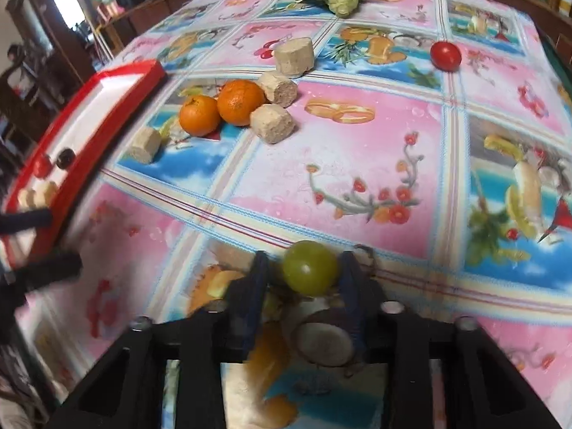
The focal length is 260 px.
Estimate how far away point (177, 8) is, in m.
1.060
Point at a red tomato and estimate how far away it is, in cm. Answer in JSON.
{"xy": [445, 56], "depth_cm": 18.3}
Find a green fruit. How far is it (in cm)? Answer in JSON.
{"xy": [308, 264], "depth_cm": 10.8}
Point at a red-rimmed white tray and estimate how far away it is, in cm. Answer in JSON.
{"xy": [111, 96], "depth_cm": 28.2}
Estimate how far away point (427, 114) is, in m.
0.170
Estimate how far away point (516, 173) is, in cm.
13.3
